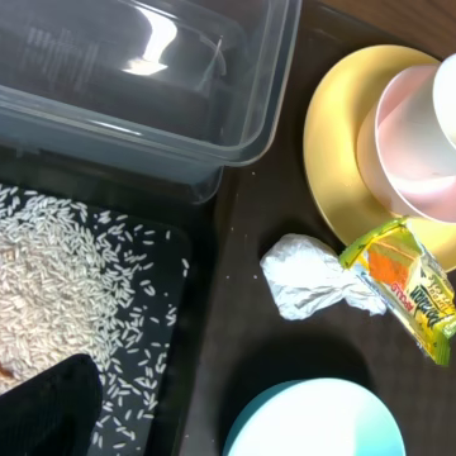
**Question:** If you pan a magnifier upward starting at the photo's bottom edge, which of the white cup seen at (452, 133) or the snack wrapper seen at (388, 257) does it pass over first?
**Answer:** the snack wrapper

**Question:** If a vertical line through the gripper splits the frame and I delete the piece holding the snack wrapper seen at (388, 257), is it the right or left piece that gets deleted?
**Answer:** right

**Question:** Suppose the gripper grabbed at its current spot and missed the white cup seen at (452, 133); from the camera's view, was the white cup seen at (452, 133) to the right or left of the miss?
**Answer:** right

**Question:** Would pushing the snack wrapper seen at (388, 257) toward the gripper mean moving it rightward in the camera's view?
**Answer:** no

